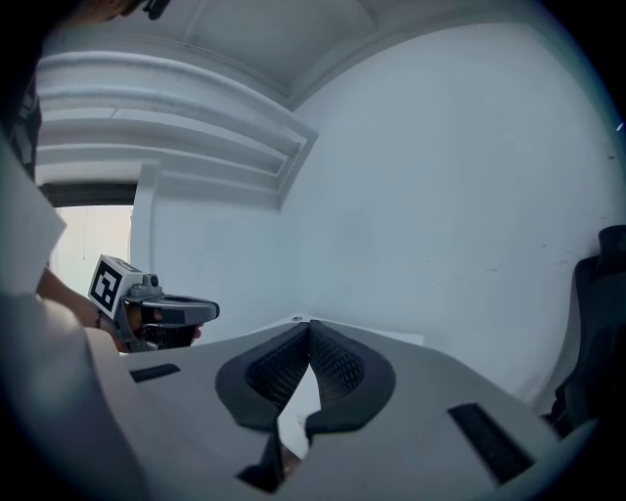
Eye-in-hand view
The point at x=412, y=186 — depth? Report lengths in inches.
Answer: 22.3 inches
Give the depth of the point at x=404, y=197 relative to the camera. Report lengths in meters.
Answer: 0.595 meters
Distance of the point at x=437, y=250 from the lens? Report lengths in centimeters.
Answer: 51.3 centimeters
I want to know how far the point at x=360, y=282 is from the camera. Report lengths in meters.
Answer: 0.762 meters
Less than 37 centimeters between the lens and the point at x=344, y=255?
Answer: no
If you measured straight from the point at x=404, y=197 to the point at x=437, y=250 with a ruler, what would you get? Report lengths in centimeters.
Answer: 27.5 centimeters
